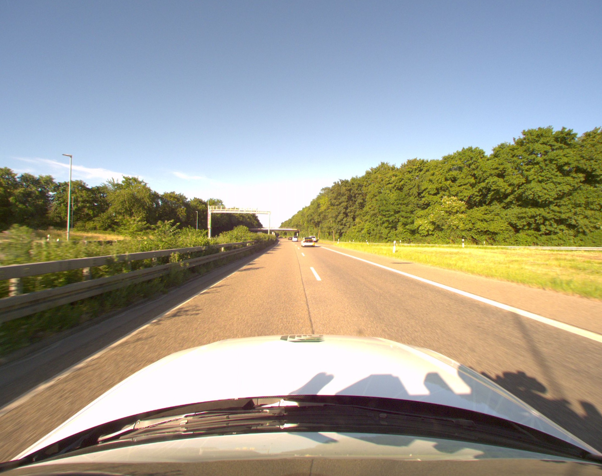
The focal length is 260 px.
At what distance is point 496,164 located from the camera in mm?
34181

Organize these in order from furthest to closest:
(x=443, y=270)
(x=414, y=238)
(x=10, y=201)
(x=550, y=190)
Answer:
1. (x=10, y=201)
2. (x=414, y=238)
3. (x=550, y=190)
4. (x=443, y=270)

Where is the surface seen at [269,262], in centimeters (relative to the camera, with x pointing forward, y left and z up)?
(1602, 189, -145)

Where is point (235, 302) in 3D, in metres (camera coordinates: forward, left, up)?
(6.10, 1.52, -1.48)

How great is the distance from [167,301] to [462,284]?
841cm

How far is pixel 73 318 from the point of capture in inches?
174

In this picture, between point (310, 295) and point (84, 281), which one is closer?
point (84, 281)

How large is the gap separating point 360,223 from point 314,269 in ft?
152

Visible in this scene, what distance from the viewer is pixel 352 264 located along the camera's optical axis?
14.5 m

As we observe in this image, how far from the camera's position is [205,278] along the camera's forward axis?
32.3ft

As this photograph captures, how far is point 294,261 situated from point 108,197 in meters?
79.7

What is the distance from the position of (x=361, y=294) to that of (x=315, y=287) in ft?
4.89

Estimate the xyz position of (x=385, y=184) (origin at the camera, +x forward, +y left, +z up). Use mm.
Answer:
(49157, -15754, 9759)

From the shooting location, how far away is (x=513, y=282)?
8.57m

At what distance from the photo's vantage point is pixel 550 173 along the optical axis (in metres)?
29.0

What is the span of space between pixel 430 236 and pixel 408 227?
374cm

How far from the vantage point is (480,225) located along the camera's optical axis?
1366 inches

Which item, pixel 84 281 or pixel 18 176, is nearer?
pixel 84 281

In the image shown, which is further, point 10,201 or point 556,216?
point 10,201

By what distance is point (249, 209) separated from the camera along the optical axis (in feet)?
232

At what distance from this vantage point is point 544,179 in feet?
97.0

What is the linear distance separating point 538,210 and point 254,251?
31.8 meters

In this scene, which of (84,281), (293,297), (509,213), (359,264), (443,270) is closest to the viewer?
(84,281)
